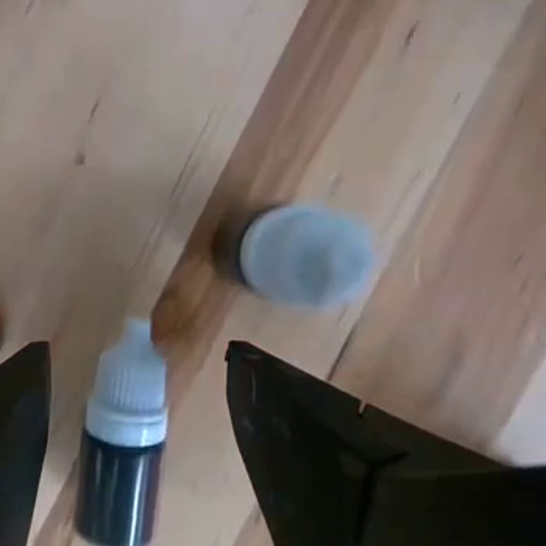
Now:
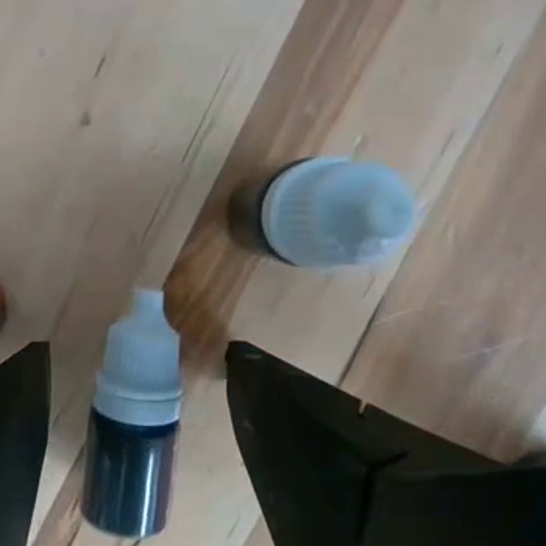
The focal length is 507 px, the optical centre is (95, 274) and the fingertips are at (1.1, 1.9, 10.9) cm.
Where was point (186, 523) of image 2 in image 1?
[171, 536]
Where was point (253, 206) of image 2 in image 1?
[233, 245]
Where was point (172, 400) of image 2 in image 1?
[158, 422]
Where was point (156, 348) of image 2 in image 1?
[143, 374]
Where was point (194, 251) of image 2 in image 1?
[181, 280]
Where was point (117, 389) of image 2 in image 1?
[107, 412]
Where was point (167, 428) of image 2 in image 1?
[153, 448]
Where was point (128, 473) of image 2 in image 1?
[117, 489]
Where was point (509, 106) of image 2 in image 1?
[469, 150]
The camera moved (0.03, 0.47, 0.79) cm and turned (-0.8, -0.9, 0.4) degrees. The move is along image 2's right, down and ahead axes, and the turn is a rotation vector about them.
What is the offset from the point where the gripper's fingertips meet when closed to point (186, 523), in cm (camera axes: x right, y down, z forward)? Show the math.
Match in image 1: (171, 536)
Lens distortion: small
Corrected for the turn = (171, 536) rotated by (0.8, 0.9, -0.4) degrees = (180, 527)
Disparity in x = 180 − 186 = -6 px, too small to triangulate
Estimated depth ≈ 11.7 cm
Right of the camera = (x − centre x) × depth ÷ focal length = (186 − 95) × 11.7 ÷ 507 = 2.1 cm
Down from the camera = (y − centre y) × depth ÷ focal length = (523 − 274) × 11.7 ÷ 507 = 5.7 cm
Offset = (right, down, depth) − fingertips = (2.1, 5.7, 11.7) − (1.1, 1.9, 10.9) = (1.0, 3.8, 0.8) cm
Between the fingers? no
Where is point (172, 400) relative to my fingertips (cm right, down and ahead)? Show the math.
Match in image 1: (158, 422)
Lens distortion: small, but the shift is too small to rely on once the turn is undone
Estimated depth ≈ 9.8 cm
Right of the camera = (x − centre x) × depth ÷ focal length = (172 − 95) × 9.8 ÷ 507 = 1.5 cm
Down from the camera = (y − centre y) × depth ÷ focal length = (400 − 274) × 9.8 ÷ 507 = 2.4 cm
Offset = (right, down, depth) − fingertips = (1.5, 2.4, 9.8) − (1.1, 1.9, 10.9) = (0.4, 0.5, -1.1) cm
Between the fingers? yes
